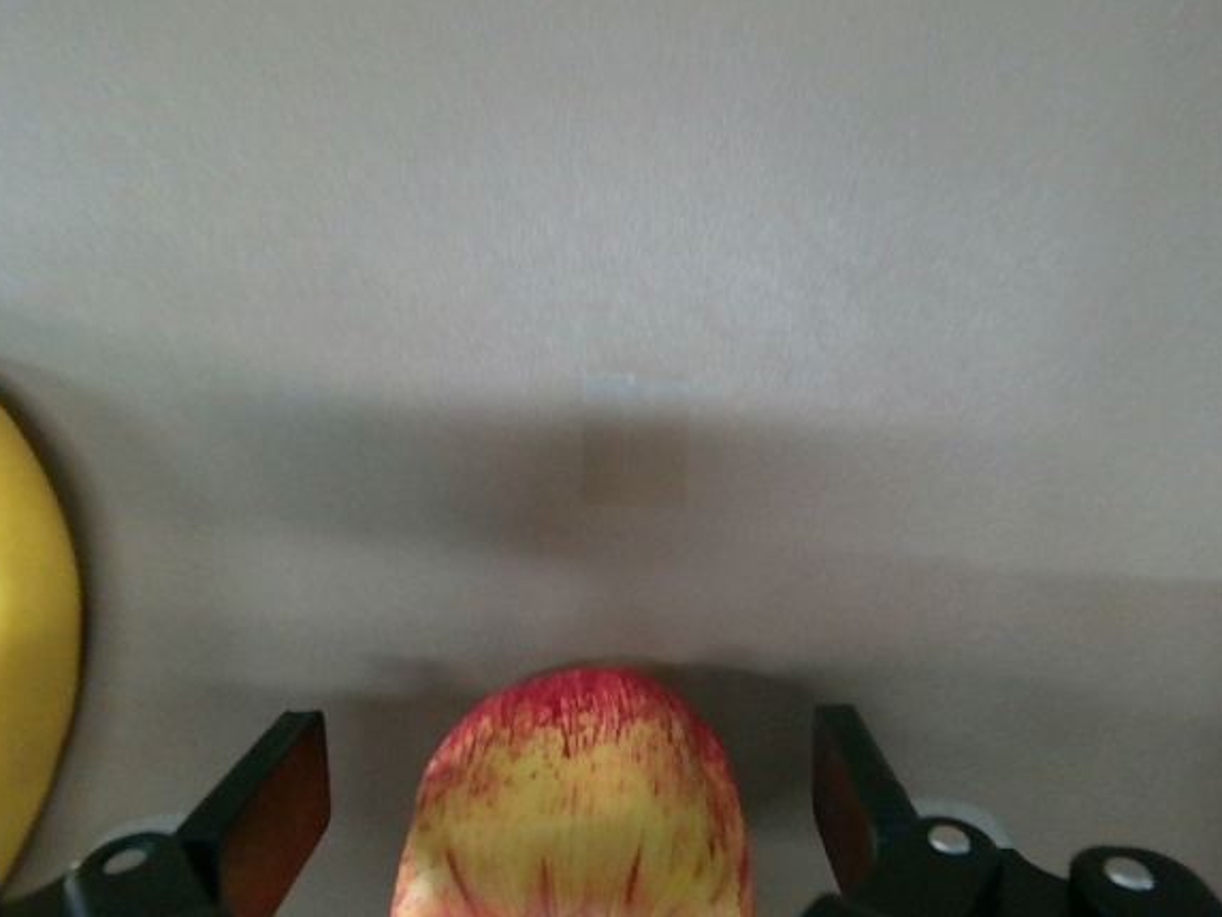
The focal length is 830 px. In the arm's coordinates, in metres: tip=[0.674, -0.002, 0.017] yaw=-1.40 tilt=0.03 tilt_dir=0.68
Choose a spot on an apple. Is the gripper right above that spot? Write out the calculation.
Apple: pixel (570, 800)
Going straight down, the gripper lands at: (575, 726)
Error right in the image: about 0.002 m
Error up in the image: about -0.002 m
Image right, in the arm's axes = (cos(yaw), sin(yaw)) = (cos(-1.40), sin(-1.40)) = (0.170, -0.985)
Image up, in the arm's axes = (-sin(yaw), cos(yaw)) = (0.985, 0.170)
Move = error right * image right + error up * image up = 0.002 * (0.170, -0.985) + (-0.002) * (0.985, 0.170) = (-0.002, -0.002) m
New position = tip + move = (0.674, -0.002) + (-0.002, -0.002) = (0.672, -0.004) m
Length of the move = sqrt((-0.002)^2 + (-0.002)^2) = 0.003 m
Lined up (within 0.02 m)? 0.003 < 0.02, so yes
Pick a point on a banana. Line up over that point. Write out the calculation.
Banana: pixel (1, 619)
Going straight down, the gripper lands at: (575, 726)
Error right in the image: about -0.115 m
Error up in the image: about 0.023 m
Image right, in the arm's axes = (cos(yaw), sin(yaw)) = (cos(-1.40), sin(-1.40)) = (0.170, -0.985)
Image up, in the arm's axes = (-sin(yaw), cos(yaw)) = (0.985, 0.170)
Move = error right * image right + error up * image up = -0.115 * (0.170, -0.985) + 0.023 * (0.985, 0.170) = (0.003, 0.117) m
New position = tip + move = (0.674, -0.002) + (0.003, 0.117) = (0.677, 0.115) m
Length of the move = sqrt(0.003^2 + 0.117^2) = 0.117 m
Already lined up (within 0.02 m)? 0.117 >= 0.02, so no
